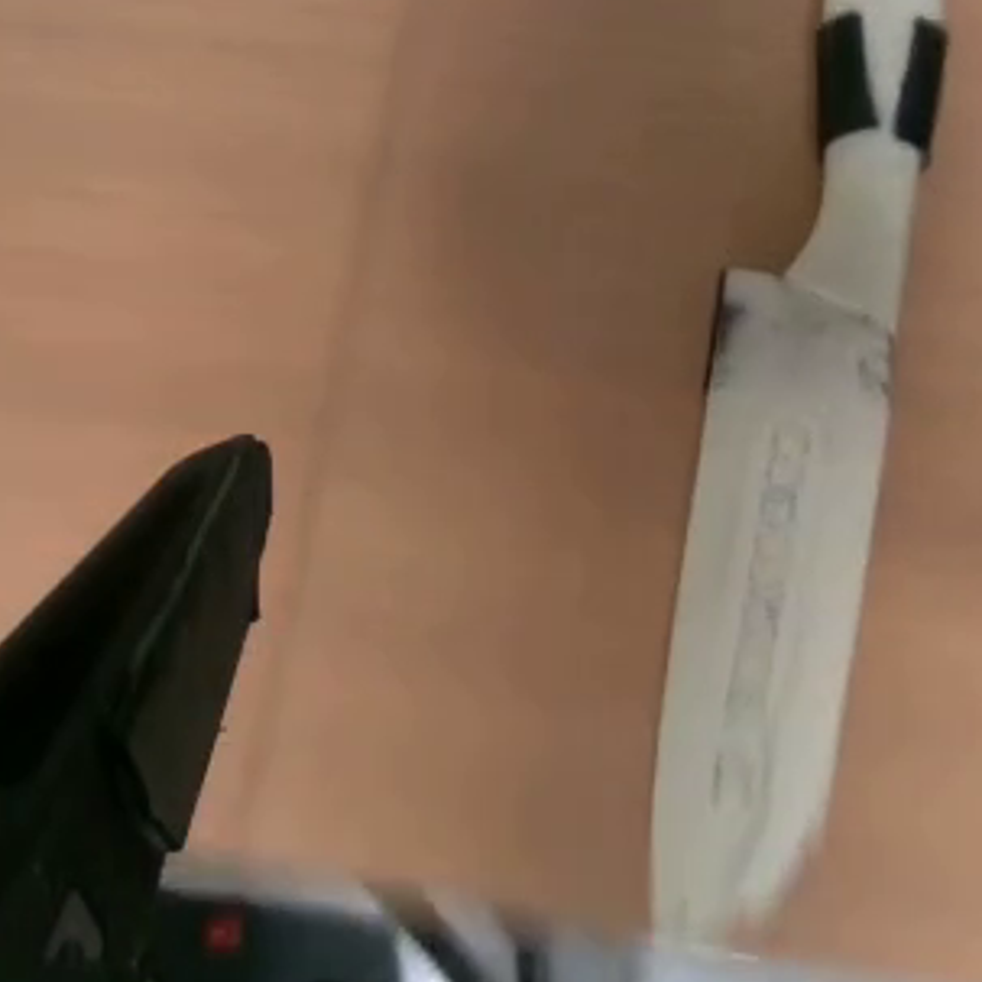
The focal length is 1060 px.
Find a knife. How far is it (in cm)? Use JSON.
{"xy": [802, 516], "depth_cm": 28.2}
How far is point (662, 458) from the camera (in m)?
0.298
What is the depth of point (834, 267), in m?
0.290
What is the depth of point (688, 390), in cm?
30.1
